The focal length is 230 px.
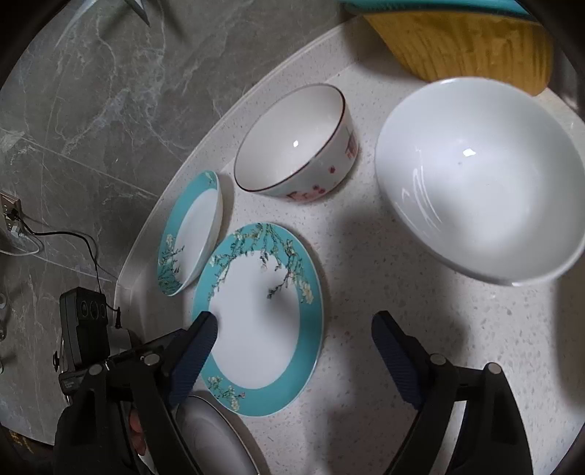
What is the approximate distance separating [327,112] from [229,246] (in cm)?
16.6

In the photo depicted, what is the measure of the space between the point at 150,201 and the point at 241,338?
0.33m

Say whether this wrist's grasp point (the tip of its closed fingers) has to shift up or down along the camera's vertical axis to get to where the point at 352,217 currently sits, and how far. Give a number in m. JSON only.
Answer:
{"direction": "up", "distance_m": 0.062}

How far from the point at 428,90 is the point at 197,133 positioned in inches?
12.12

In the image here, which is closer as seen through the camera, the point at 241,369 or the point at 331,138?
the point at 331,138

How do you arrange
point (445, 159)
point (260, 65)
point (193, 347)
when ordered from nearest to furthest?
point (193, 347)
point (445, 159)
point (260, 65)

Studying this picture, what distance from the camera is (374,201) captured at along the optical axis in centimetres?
15.7

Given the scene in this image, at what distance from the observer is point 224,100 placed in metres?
0.25

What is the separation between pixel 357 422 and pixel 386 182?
14.8 centimetres

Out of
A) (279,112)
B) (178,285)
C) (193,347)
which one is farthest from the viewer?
(178,285)

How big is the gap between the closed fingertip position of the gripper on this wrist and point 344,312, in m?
0.04

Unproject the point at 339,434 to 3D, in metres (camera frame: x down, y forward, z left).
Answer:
(0.130, 0.119, -0.032)

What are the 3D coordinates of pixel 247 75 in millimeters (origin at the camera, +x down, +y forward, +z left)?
(-230, 226, 61)

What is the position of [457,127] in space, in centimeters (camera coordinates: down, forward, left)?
(-7.5, 9.4, -10.0)

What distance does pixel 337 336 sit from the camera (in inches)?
5.77

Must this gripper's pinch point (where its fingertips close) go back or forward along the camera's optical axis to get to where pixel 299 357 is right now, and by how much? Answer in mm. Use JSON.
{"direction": "forward", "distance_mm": 20}

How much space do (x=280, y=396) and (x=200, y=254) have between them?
17.0cm

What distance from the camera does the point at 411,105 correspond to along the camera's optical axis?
0.303ft

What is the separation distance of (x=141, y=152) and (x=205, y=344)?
337 mm

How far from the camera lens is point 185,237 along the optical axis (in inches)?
13.52

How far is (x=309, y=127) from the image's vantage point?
191 mm

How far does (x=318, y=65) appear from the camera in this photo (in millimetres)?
219

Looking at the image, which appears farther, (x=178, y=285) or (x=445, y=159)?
(x=178, y=285)

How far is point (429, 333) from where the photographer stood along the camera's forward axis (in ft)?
0.36

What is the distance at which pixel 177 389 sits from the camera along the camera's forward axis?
62 mm

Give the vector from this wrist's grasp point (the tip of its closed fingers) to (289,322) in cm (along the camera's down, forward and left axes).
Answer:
(2.0, 4.2, 0.5)

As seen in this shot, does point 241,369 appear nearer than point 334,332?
No
